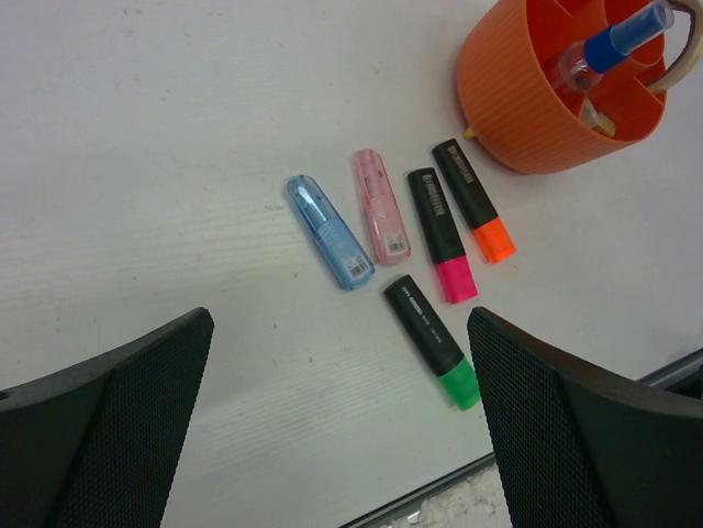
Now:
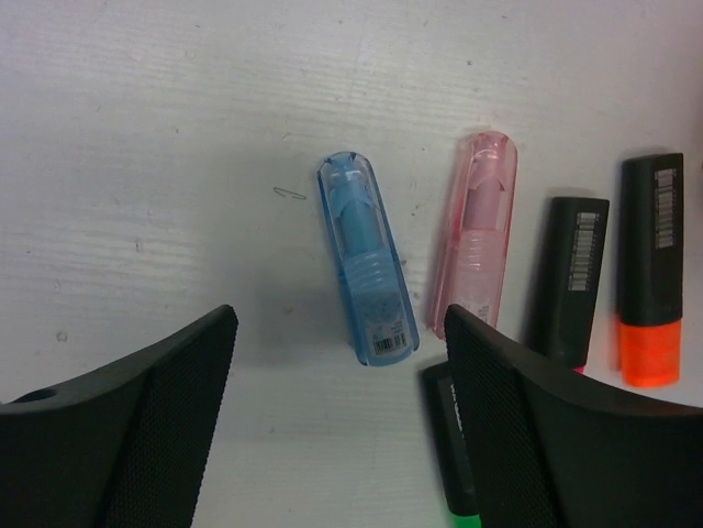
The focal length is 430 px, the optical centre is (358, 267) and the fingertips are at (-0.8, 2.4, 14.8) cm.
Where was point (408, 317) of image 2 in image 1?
[361, 252]
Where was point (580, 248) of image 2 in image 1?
[431, 192]
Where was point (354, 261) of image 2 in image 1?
[322, 228]
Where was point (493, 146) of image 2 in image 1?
[367, 155]
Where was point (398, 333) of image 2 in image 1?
[361, 262]
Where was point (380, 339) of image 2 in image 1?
[353, 267]
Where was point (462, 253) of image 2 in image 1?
[375, 210]
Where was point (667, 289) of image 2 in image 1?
[482, 202]
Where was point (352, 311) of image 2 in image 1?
[331, 257]
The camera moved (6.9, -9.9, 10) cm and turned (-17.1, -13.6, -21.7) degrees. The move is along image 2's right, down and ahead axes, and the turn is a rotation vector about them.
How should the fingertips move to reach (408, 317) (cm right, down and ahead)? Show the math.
Match in image 1: (361, 252)
Lens distortion: small
Corrected for the turn = (361, 252) rotated by (17.1, 13.6, 21.7) degrees = (498, 141)
Parallax in y = 141 - 317 = -176 px
Pixels from centre = 141 - 267 = -126 px
Depth = (focal length × move down - pixels from centre × move ahead) / parallax = (430 × (-9.9) - (-126) × 10) / (-176) = (-4257 - (-1260)) / (-176) = -2997 / (-176) = 17.0 cm
Right of the camera = (x - centre x) × depth / focal length = (408 - 358) × 17.0 / 430 = 2.0 cm
Down from the camera = (y - centre y) × depth / focal length = (317 - 267) × 17.0 / 430 = 2.0 cm
From the fingertips = (right, down, depth) - fingertips = (2.0, 2.0, 17.0) - (-0.8, 2.4, 14.8) = (2.8, -0.4, 2.2) cm
Is that point where the fingertips would close? no
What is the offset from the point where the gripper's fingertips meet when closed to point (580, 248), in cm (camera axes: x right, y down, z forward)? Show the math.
Match in image 1: (431, 192)
Lens distortion: small
Corrected for the turn = (431, 192) rotated by (17.1, 13.6, 21.7) degrees = (609, 100)
Parallax in y = 100 - 248 = -148 px
Pixels from centre = 100 - 267 = -167 px
Depth = (focal length × move down - pixels from centre × move ahead) / parallax = (430 × (-9.9) - (-167) × 10) / (-148) = (-4257 - (-1670)) / (-148) = -2587 / (-148) = 17.5 cm
Right of the camera = (x - centre x) × depth / focal length = (580 - 358) × 17.5 / 430 = 9.0 cm
Down from the camera = (y - centre y) × depth / focal length = (248 - 267) × 17.5 / 430 = -0.8 cm
From the fingertips = (right, down, depth) - fingertips = (9.0, -0.8, 17.5) - (-0.8, 2.4, 14.8) = (9.8, -3.2, 2.7) cm
Is that point where the fingertips would close? no
